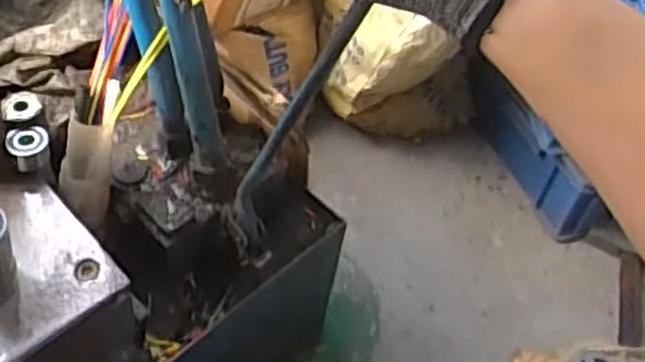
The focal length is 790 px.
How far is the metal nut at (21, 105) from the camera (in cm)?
69.3
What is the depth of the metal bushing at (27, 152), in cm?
67.9
